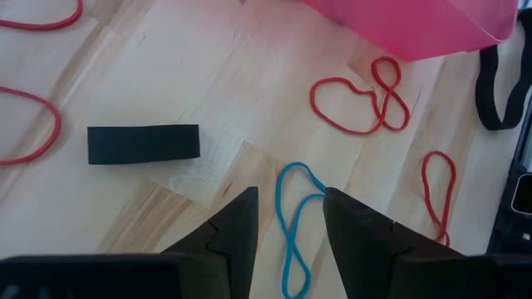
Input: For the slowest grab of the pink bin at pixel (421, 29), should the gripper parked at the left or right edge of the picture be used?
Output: left
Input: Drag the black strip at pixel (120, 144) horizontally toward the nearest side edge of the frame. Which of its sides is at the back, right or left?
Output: right
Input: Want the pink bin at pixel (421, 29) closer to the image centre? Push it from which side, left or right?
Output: right
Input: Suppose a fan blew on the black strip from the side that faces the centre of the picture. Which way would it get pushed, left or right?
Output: left
